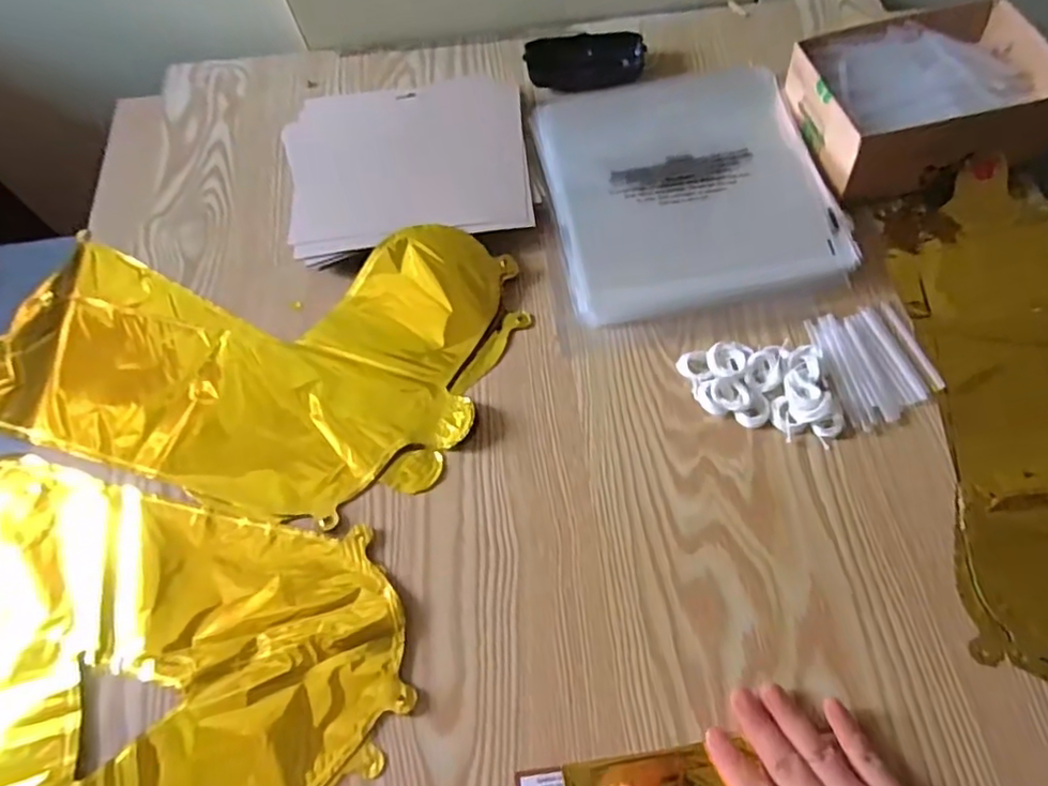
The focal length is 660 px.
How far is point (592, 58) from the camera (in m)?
0.629
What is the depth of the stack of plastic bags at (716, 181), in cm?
55.1
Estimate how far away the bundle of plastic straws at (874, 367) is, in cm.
47.8
